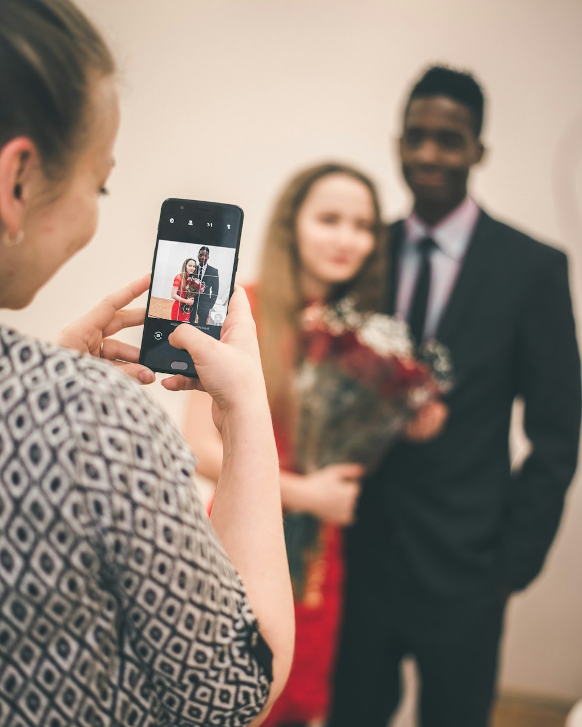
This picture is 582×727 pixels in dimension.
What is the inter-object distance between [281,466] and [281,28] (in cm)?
148

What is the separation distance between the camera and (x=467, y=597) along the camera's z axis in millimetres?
1408

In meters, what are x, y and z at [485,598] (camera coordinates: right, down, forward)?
(0.46, 0.56, 1.43)

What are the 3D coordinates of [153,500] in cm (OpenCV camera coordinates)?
(-9, 9, 40)

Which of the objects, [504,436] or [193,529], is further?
[504,436]

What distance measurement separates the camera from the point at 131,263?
6.97 ft

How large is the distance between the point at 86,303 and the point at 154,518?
1662 millimetres

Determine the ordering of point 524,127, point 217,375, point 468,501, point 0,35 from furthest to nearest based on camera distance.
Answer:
point 524,127 > point 468,501 > point 217,375 > point 0,35

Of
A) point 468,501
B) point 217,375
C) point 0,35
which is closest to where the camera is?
point 0,35

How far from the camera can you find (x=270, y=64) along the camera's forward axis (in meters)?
2.06

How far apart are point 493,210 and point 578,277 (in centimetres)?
36

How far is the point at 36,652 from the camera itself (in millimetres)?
402

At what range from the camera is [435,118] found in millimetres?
1467

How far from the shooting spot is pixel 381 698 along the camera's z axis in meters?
1.55

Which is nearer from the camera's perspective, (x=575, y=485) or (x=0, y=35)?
(x=0, y=35)

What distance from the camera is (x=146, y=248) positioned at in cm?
213

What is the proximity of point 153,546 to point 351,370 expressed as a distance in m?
0.99

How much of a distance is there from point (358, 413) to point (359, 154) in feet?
3.63

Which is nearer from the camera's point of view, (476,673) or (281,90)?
(476,673)

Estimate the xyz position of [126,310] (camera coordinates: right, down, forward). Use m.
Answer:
(-0.19, -0.06, 0.70)

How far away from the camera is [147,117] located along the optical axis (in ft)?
6.90

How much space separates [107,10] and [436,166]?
1327mm

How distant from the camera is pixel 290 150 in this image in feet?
6.96
